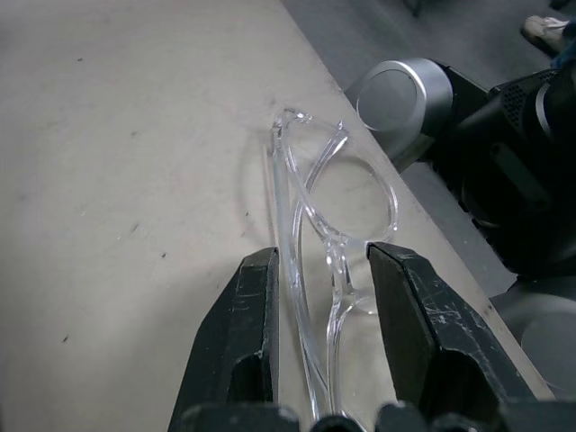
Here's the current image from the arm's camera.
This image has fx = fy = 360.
Input: The point at (241, 273) vs the point at (3, 182): is the first one nearer the camera?
1) No 2) Yes
Output: 2) Yes
Input: The point at (142, 233) vs the point at (269, 349): is the first one nearer the camera?
1) No 2) Yes
Output: 1) No
Input: The point at (426, 234) vs the point at (327, 328): is the first one nearer the camera?
1) No 2) Yes
Output: 1) No
Input: Compute the depth of the point at (208, 350) in camera coordinates.
1) 1.1 inches 2) 2.4 inches
Output: 2) 2.4 inches
Input: Estimate the true distance between the point at (142, 233) and the point at (426, 234).
1) 4.3 inches 2) 6.8 inches
Output: 1) 4.3 inches
